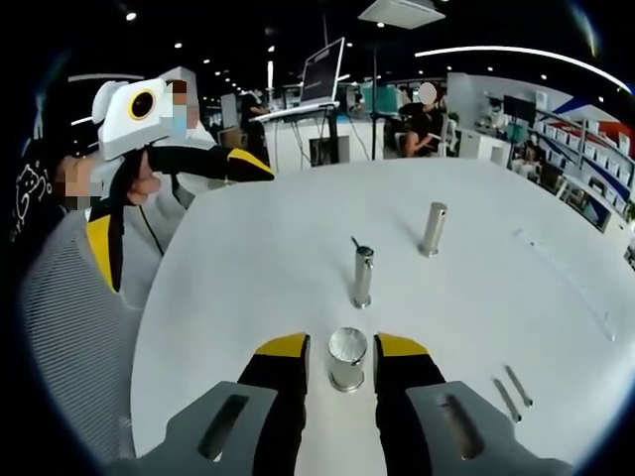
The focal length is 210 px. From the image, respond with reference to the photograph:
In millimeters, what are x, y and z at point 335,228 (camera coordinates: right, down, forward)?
(8, -20, 299)

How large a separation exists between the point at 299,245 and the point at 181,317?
173mm

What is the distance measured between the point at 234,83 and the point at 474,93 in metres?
5.161

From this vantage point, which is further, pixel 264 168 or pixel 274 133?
pixel 274 133

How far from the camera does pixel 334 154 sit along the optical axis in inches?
33.25

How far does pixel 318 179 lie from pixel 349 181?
0.071m

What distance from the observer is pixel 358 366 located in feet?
0.318

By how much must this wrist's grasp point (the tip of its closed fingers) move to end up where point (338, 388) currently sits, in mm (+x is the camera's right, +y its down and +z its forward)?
(2, 44, 1)

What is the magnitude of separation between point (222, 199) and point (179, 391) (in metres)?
0.397

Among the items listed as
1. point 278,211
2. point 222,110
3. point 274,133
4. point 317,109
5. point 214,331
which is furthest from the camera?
point 222,110

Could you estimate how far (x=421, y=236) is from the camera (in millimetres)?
275

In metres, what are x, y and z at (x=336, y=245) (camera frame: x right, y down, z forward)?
(0.008, 0.004, 0.267)

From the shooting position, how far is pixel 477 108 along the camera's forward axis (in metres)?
3.148

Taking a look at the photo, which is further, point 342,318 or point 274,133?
point 274,133

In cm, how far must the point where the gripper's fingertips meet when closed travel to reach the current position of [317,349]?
4.2

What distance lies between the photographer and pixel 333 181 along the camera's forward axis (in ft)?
1.484

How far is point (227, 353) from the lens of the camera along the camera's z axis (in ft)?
0.488

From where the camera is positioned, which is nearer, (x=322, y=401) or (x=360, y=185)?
(x=322, y=401)

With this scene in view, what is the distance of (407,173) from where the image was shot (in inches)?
19.67

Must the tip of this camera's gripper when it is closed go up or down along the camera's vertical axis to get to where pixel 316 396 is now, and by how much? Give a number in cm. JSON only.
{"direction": "down", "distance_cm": 5.0}

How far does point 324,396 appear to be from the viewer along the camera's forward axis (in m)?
0.123

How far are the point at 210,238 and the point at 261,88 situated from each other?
4.305 metres

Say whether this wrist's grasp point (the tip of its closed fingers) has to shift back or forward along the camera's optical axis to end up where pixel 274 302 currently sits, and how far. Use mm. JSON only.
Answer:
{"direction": "forward", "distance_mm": 71}

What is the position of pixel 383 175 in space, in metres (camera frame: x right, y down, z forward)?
(0.129, -0.164, 0.483)

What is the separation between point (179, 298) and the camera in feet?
0.642

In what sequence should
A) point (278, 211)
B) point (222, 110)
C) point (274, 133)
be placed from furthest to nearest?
1. point (222, 110)
2. point (274, 133)
3. point (278, 211)

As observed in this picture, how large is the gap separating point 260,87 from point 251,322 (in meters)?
4.476
